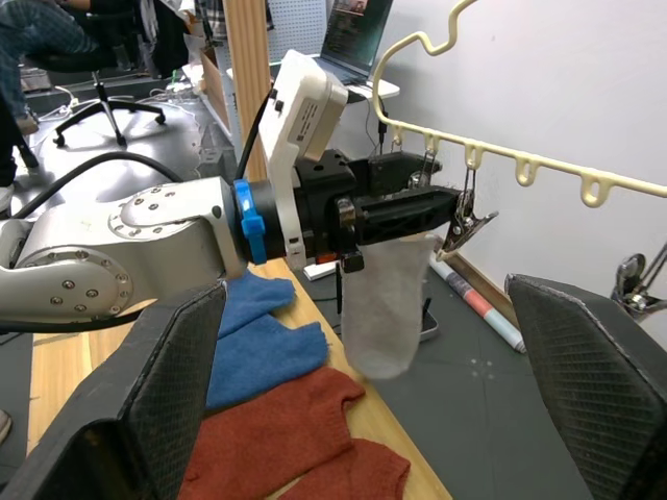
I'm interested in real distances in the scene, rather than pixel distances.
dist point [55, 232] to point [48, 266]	2.1 cm
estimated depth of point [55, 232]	21.0 cm
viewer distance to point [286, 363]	41.3 cm
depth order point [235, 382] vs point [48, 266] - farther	point [235, 382]
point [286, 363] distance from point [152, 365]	36.2 cm
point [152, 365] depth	6.6 cm
